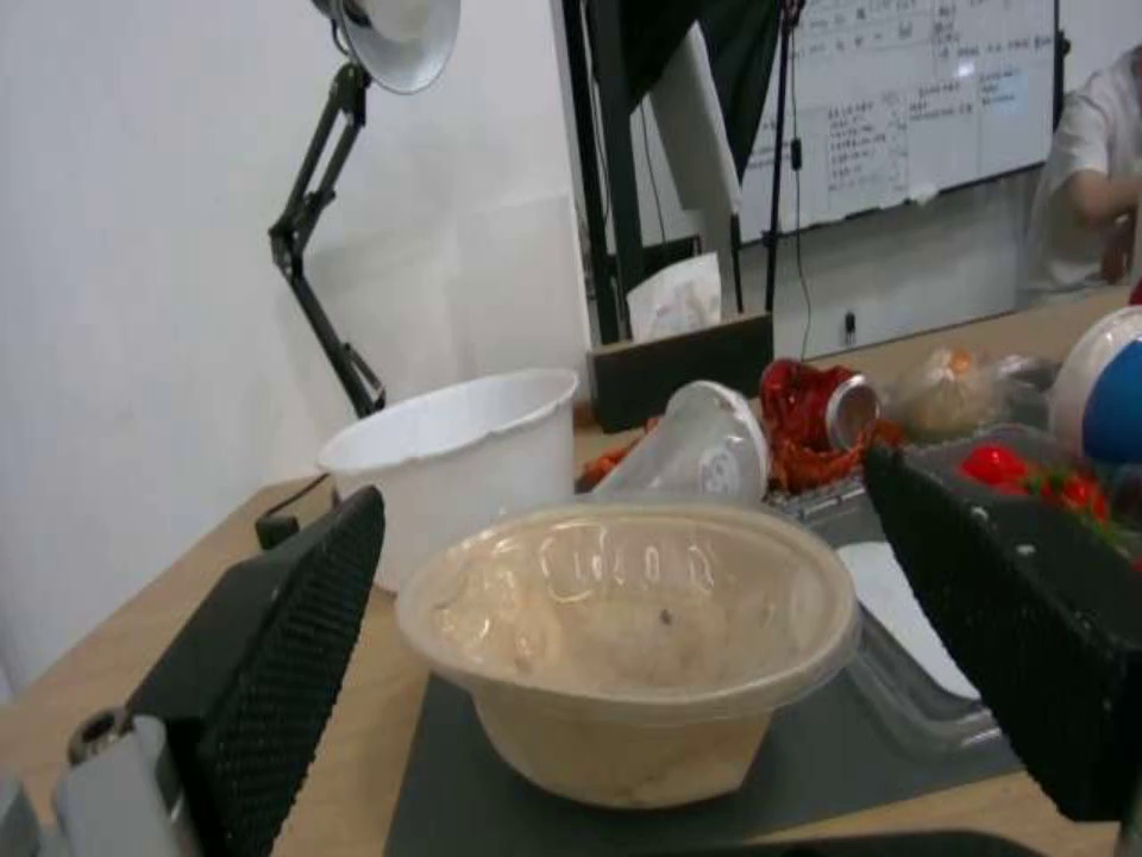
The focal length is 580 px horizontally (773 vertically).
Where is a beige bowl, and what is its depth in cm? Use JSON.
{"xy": [628, 644], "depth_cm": 29.8}
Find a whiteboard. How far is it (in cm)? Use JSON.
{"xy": [926, 97], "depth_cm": 247.9}
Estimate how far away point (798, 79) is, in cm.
243.4
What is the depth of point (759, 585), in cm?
26.5
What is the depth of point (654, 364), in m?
0.707
